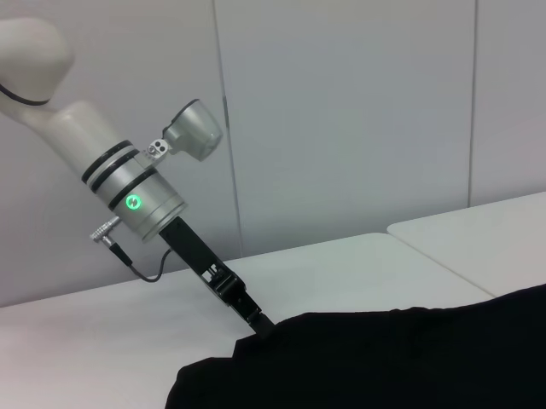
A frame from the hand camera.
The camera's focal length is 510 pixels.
Quick one: depth of the spot at pixel 481,21?
[A] 798 mm [B] 413 mm
[A] 798 mm

From the camera, how far is the spot at pixel 382,123?
[A] 813 mm [B] 1451 mm
[A] 813 mm

Which is farther out, the spot at pixel 148,368 or the spot at pixel 258,109?
[A] the spot at pixel 258,109 [B] the spot at pixel 148,368
[A] the spot at pixel 258,109

Which is closer to where the photo was taken from, the spot at pixel 253,214 or the spot at pixel 313,357?
[A] the spot at pixel 253,214 [B] the spot at pixel 313,357
[B] the spot at pixel 313,357

Kindly provide the distance between the spot at pixel 148,368 and the spot at pixel 382,123.
[A] 149 mm [B] 275 mm [C] 937 mm [D] 507 mm
[D] 507 mm

